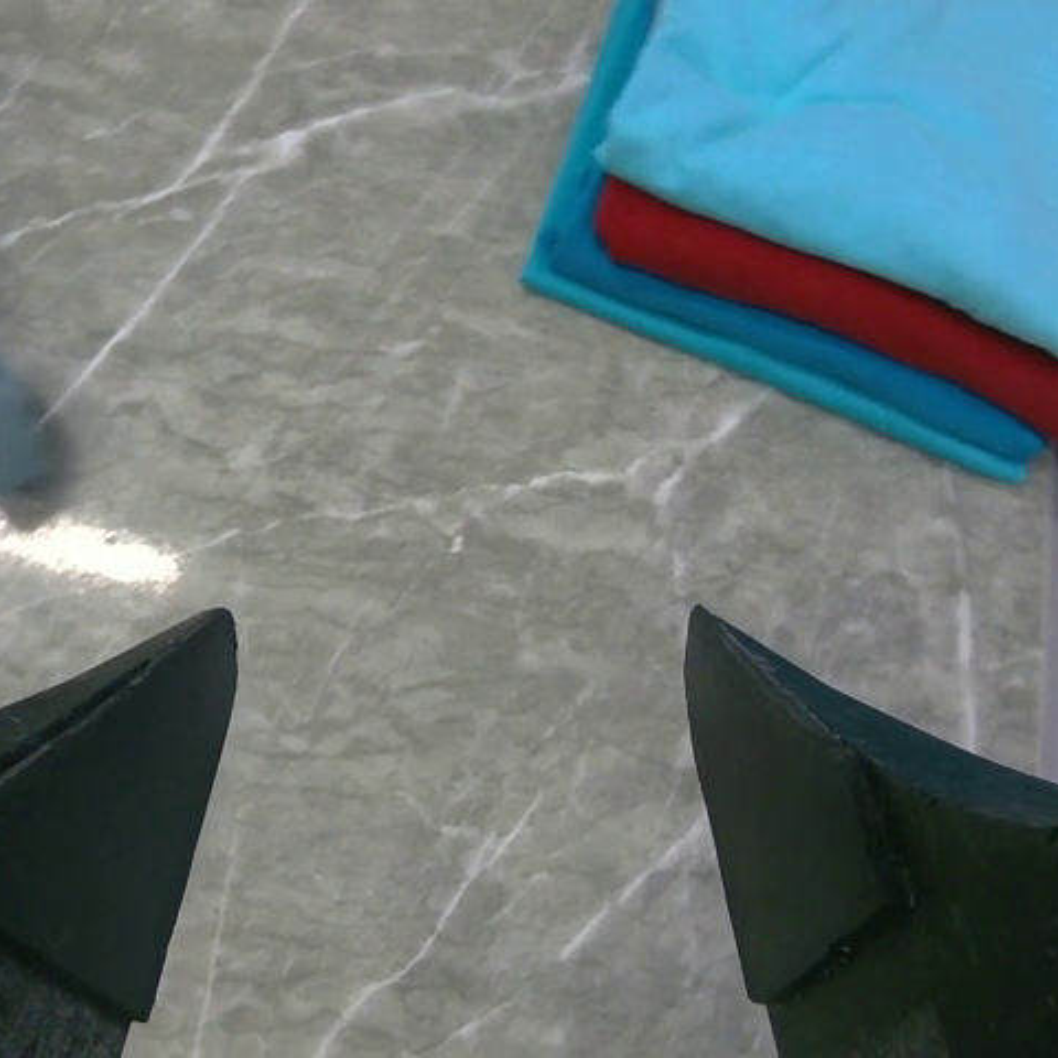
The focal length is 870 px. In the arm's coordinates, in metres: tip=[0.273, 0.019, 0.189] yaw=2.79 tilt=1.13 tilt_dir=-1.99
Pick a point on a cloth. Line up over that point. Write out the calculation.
Cloth: pixel (946, 148)
Going straight down, the gripper lands at: (402, 692)
Gap right in the image ≈ 0.193 m
Gap up in the image ≈ 0.199 m
Image right, in the arm's axes = (cos(yaw), sin(yaw)) = (cos(2.79), sin(2.79)) = (-0.939, 0.344)
Image up, in the arm's axes = (-sin(yaw), cos(yaw)) = (-0.344, -0.939)
Move = gap right × image right + gap up × image up = 0.193 × (-0.939, 0.344) + 0.199 × (-0.344, -0.939) = (-0.250, -0.120) m
Target = tip + move = (0.273, 0.019) + (-0.250, -0.120) = (0.023, -0.101) m
Length of the move = √((-0.250)² + (-0.120)²) = 0.277 m
Already lined up (within 0.02 m)? 0.277 ≥ 0.02, so no
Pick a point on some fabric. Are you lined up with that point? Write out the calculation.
Fabric: pixel (926, 428)
Going straight down, the gripper lands at: (402, 692)
Gap right in the image ≈ 0.221 m
Gap up in the image ≈ 0.114 m
Image right, in the arm's axes = (cos(yaw), sin(yaw)) = (cos(2.79), sin(2.79)) = (-0.939, 0.344)
Image up, in the arm's axes = (-sin(yaw), cos(yaw)) = (-0.344, -0.939)
Move = gap right × image right + gap up × image up = 0.221 × (-0.939, 0.344) + 0.114 × (-0.344, -0.939) = (-0.247, -0.031) m
Target = tip + move = (0.273, 0.019) + (-0.247, -0.031) = (0.026, -0.012) m
Length of the move = √((-0.247)² + (-0.031)²) = 0.249 m
Lined up (within 0.02 m)? 0.249 ≥ 0.02, so no
